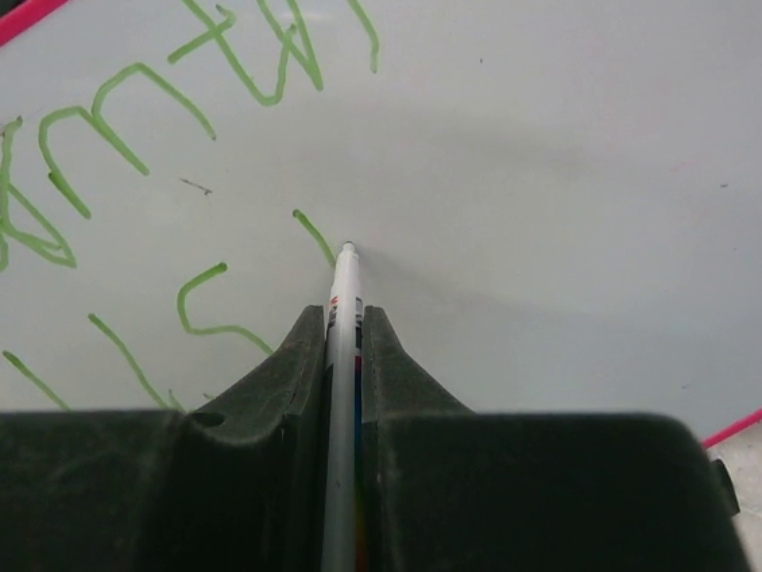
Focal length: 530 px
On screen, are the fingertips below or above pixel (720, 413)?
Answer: Above
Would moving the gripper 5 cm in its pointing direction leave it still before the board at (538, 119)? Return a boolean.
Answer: True
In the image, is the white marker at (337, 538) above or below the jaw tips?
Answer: Below
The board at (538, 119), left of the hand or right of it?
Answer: Right
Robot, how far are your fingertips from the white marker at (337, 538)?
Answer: Approx. 7 cm
